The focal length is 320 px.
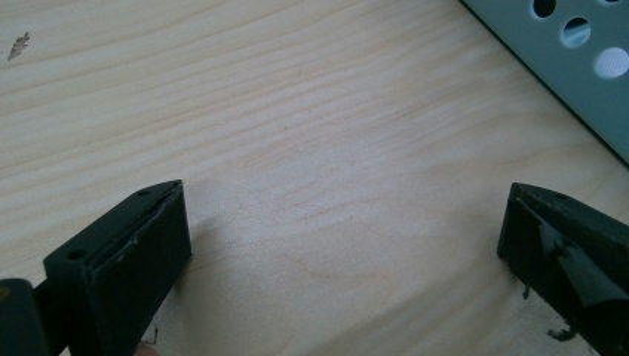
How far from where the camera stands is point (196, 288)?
0.096m

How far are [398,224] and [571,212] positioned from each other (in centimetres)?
4.6

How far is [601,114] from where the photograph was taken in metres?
0.109

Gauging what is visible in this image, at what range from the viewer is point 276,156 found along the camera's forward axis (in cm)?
11.5

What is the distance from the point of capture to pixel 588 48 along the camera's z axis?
10.6 centimetres

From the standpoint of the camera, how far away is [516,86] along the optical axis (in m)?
0.128

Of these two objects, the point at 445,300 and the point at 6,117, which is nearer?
the point at 445,300

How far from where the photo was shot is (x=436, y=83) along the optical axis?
129 mm

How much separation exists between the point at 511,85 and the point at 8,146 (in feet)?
0.635

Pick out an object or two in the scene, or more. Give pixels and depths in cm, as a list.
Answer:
- basket wall (579, 67): 11.0 cm

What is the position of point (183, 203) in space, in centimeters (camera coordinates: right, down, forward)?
(-3.4, 0.7, 8.4)

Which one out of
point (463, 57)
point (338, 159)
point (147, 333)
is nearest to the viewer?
point (147, 333)

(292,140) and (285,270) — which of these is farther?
(292,140)

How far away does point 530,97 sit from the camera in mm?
125

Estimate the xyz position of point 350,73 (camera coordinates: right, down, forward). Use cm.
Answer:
(1.5, -4.3, 13.2)

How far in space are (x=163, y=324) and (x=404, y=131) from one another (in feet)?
0.329

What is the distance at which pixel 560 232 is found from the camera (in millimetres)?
68

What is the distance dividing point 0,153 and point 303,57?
11.9 centimetres
